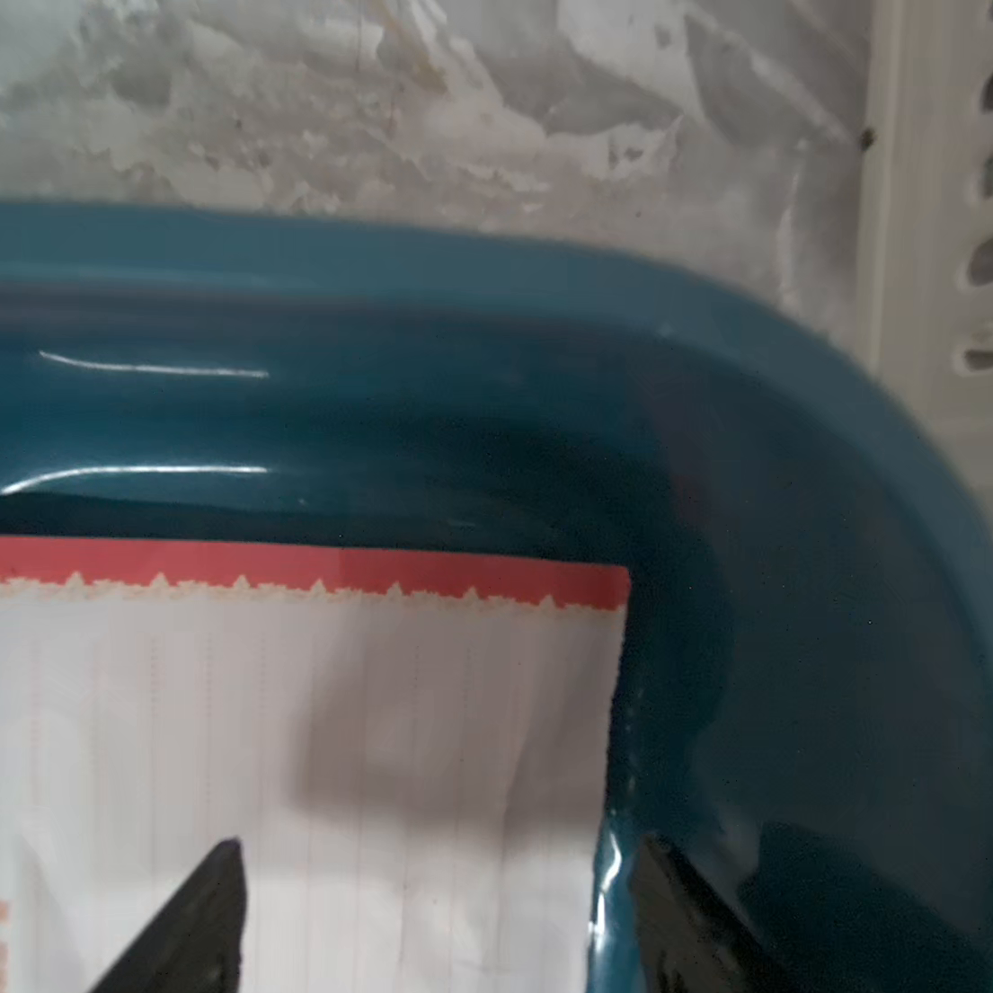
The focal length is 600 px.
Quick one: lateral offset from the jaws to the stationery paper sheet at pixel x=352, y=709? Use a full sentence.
The side-to-side move that centers the gripper on the stationery paper sheet at pixel x=352, y=709 is 17 millimetres to the left.
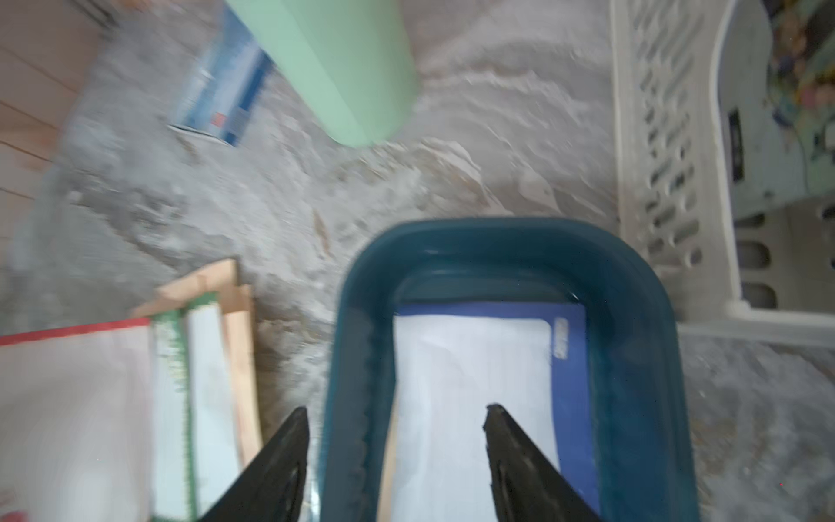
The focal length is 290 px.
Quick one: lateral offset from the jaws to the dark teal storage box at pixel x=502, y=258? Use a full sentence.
The side-to-side move that centers the gripper on the dark teal storage box at pixel x=502, y=258 is 69 millimetres to the right.
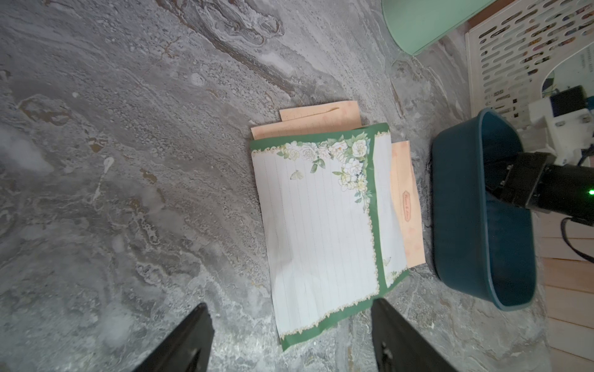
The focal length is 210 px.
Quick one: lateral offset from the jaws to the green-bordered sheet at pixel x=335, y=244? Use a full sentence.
The side-to-side move that centers the gripper on the green-bordered sheet at pixel x=335, y=244 is 41 millimetres to the right.
